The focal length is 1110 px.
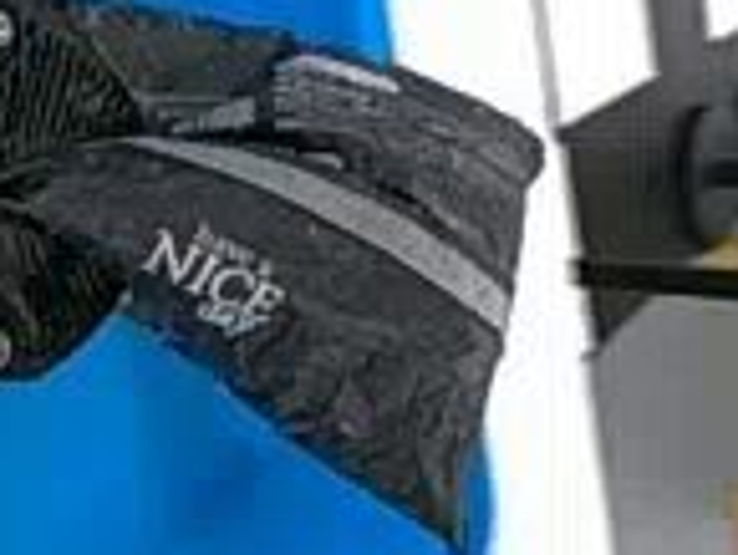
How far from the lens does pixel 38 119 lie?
0.156 metres

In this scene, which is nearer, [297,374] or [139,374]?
[297,374]

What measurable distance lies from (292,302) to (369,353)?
12mm

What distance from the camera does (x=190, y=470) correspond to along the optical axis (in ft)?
1.126

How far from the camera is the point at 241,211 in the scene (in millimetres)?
146

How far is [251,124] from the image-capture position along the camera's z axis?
0.169 m

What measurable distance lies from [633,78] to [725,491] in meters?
1.090

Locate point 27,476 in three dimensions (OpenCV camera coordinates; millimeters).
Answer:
(-88, 51, 302)

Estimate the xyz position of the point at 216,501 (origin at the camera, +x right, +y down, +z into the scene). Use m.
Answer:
(-0.045, 0.067, 0.347)

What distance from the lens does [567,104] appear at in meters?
1.959

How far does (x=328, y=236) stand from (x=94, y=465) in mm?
192

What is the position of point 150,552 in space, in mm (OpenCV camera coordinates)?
(-61, 78, 329)

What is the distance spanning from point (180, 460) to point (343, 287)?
208 mm

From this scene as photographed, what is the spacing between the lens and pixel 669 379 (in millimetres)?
2335

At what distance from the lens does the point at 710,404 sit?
252.0cm

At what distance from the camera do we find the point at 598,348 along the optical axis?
2099mm

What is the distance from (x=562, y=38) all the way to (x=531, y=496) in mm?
1555

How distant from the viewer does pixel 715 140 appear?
95.89 inches

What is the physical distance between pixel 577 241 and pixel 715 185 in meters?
0.583
